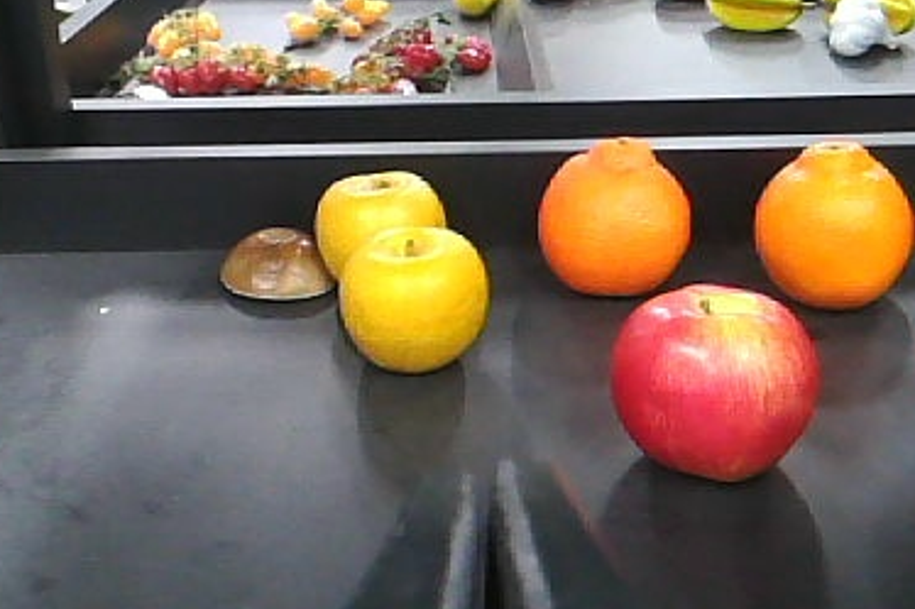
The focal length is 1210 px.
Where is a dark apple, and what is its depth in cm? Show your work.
Location: (715, 370)
Opposite edges: (612, 382), (818, 382)
Apparent span = 818 − 612 = 206 px
Actual span ≈ 9.3 cm
Distance = focal length × actual span ÷ apparent span = 1210 × 9.3 ÷ 206 = 54.6 cm
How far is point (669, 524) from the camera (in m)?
0.548
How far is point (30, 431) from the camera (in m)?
0.625
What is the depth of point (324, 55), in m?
1.254
